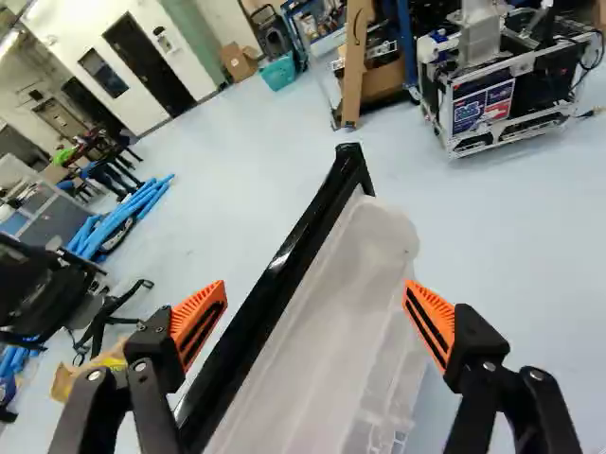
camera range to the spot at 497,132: 1.10 m
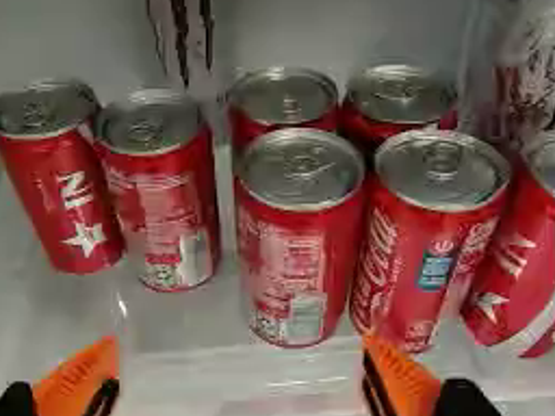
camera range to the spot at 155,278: 0.29 m
